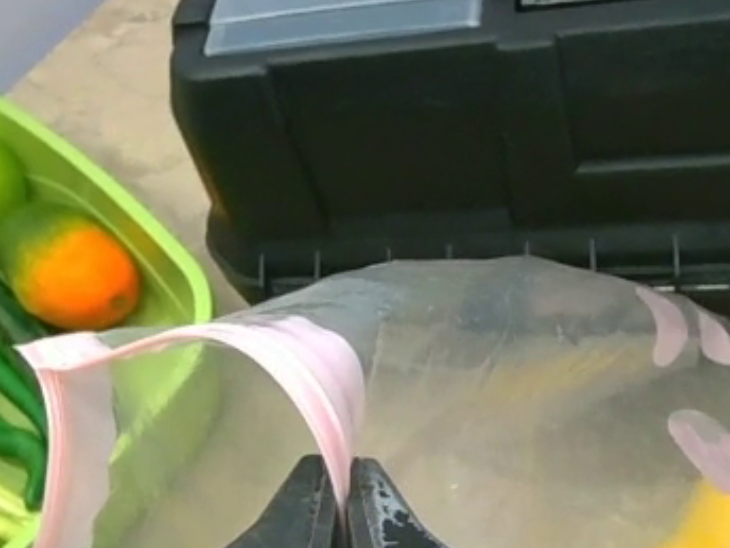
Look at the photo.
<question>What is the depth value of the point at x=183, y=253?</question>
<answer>46.1 cm</answer>
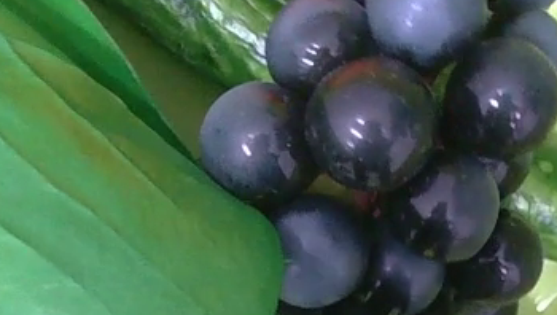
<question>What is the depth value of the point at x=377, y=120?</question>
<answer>9.2 cm</answer>
